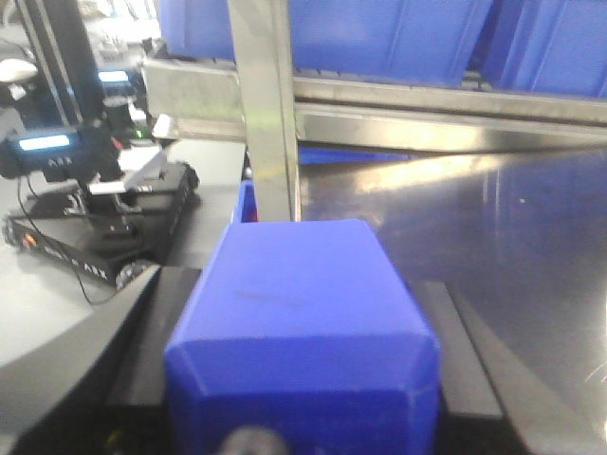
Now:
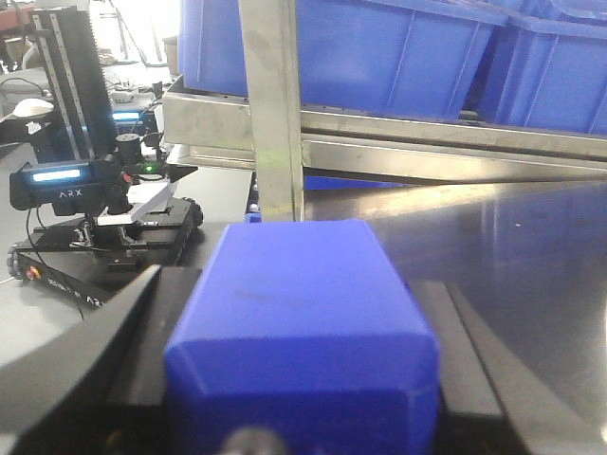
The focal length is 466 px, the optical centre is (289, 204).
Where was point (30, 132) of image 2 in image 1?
[15, 97]
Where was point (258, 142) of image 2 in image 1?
[249, 114]
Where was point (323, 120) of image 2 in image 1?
[318, 89]
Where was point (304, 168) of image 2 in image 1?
[299, 140]
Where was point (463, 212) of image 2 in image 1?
[464, 187]
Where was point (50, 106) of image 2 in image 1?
[34, 69]
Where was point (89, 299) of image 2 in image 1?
[87, 267]
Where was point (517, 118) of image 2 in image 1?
[524, 81]
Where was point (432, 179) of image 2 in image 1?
[434, 151]
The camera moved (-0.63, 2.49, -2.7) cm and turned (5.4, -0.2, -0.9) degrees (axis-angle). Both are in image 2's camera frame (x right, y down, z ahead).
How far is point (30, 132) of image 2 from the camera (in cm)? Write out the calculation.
Same point in image 1: (15, 97)
Lens distortion: small
With the camera's turn undone = (15, 97) rotated by (-5.4, 0.2, 0.9) degrees = (23, 138)
Shift in x = 23 - 30 = -7 px, too small to triangulate
Depth by eye: about 134.7 cm
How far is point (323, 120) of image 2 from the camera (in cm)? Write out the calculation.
Same point in image 1: (318, 89)
Lens distortion: small
With the camera's turn undone = (318, 89) rotated by (-5.4, 0.2, 0.9) degrees = (321, 135)
Shift in y = 135 - 120 = 15 px
Pixels from centre = 135 - 204 = -69 px
Depth = (focal length * move down - pixels from centre * move ahead) / shift = (466 * 2.49 - (-69) * (-2.7)) / 15 = (1160.34 - 186.3) / 15 = 974.04 / 15 = 64.9 cm
